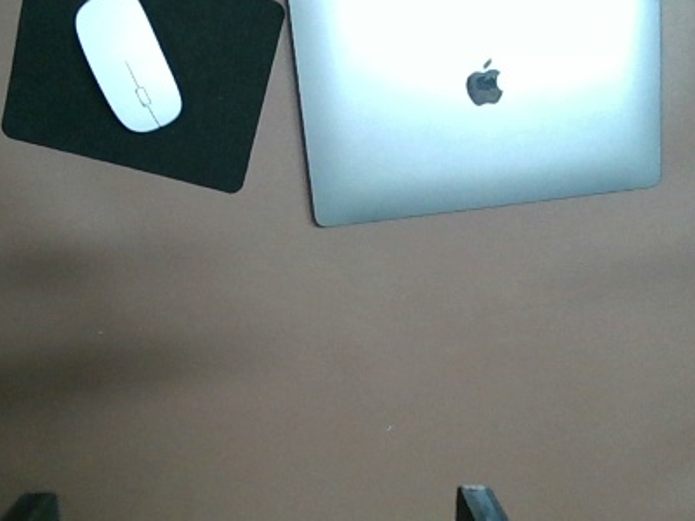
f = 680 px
Q: distance from the spot at 565,115 to the spot at 369,52?
A) 0.175 m
B) 0.265 m
A: A)
Q: Which is at a greater distance from the camera, the spot at 423,462 or the spot at 311,145?
A) the spot at 423,462
B) the spot at 311,145
A: A)
Q: Quick one: depth of the spot at 7,209?
A) 0.557 m
B) 1.088 m
A: A)
Q: From this vantage point, how far off is the spot at 369,52?
A) 0.784 m
B) 0.386 m
C) 0.550 m
D) 1.116 m
A: C)
Q: Depth to the spot at 565,115, please.
A) 0.272 m
B) 0.579 m
A: B)
